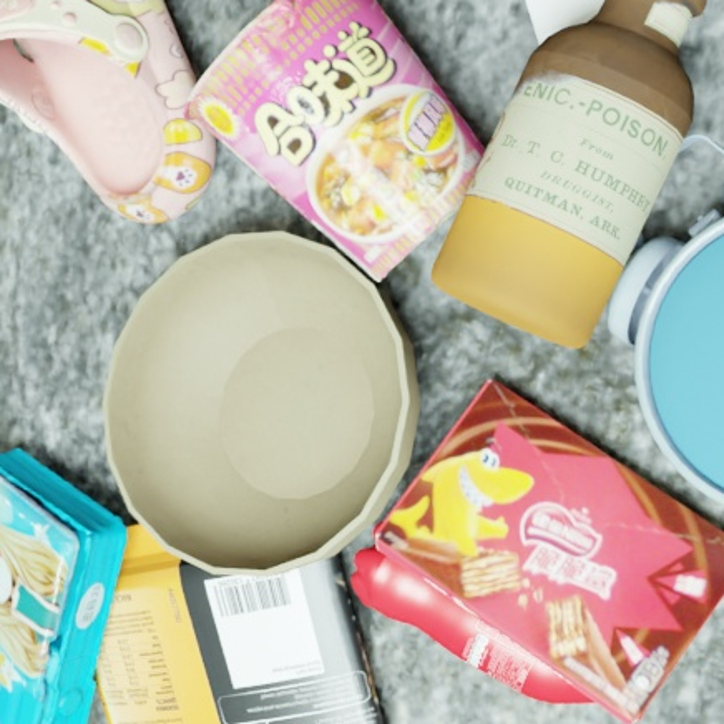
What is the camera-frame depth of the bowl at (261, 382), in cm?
68.6
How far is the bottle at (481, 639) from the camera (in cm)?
67.6
